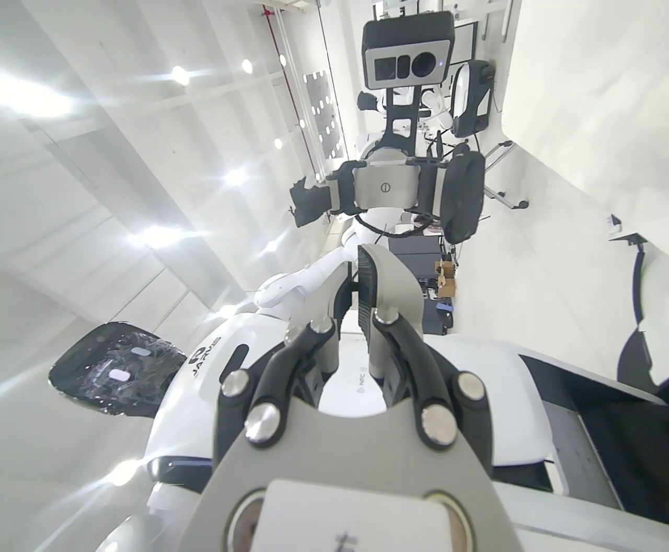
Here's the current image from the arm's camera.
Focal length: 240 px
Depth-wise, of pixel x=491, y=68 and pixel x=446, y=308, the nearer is pixel x=491, y=68.
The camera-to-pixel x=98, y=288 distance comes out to 8.7 feet.
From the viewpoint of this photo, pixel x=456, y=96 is 8.3 feet away.
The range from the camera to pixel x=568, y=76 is 1.2 feet.
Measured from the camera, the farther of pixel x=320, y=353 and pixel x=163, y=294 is pixel x=163, y=294.
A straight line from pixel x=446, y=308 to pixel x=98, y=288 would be 16.0 feet long.
